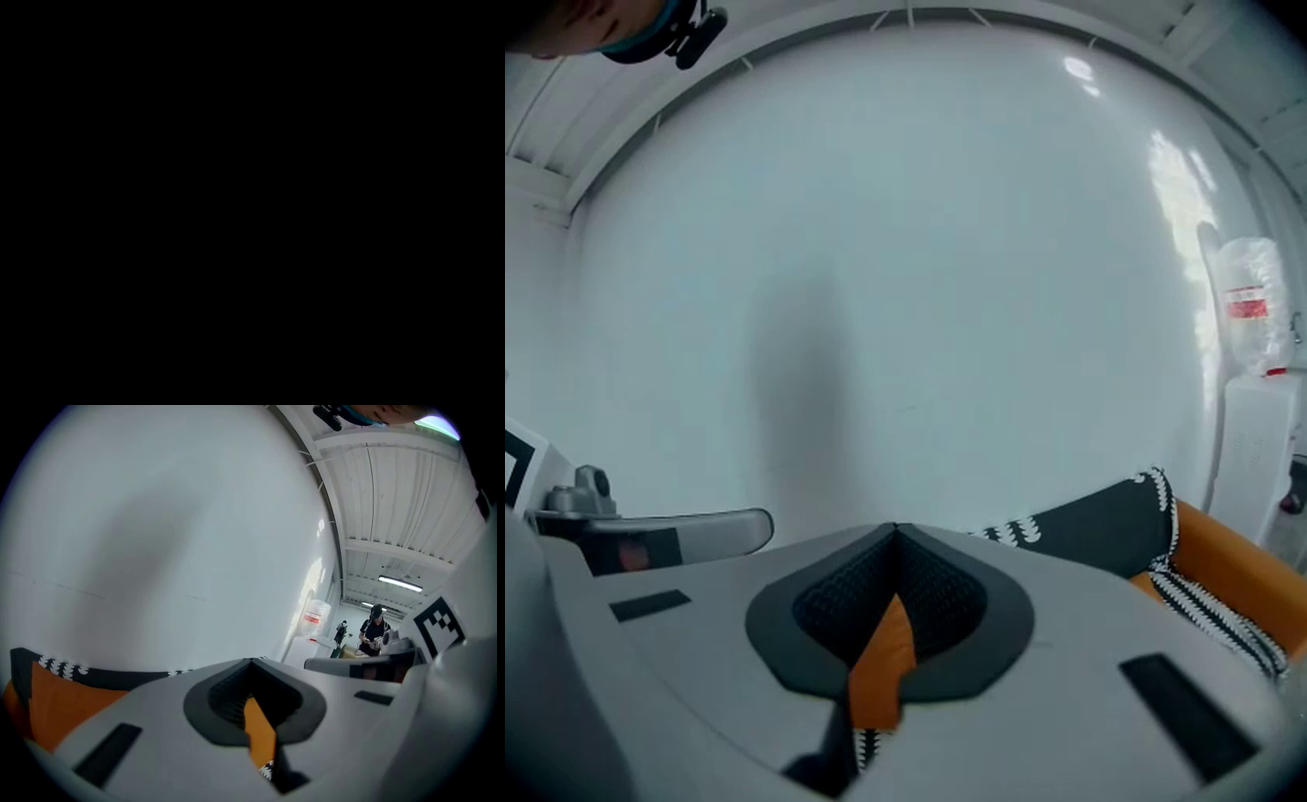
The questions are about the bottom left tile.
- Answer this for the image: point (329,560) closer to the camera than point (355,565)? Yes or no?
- Yes.
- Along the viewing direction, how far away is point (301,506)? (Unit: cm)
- Approx. 76.1 centimeters.
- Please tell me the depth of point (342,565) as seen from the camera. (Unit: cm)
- Approx. 245.2 centimeters.
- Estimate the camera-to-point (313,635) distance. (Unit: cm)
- Approx. 116.7 centimeters.
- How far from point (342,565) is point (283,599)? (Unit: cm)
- Approx. 278.6 centimeters.
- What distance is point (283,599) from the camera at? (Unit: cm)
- Approx. 91.4 centimeters.
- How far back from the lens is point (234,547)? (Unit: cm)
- Approx. 49.0 centimeters.
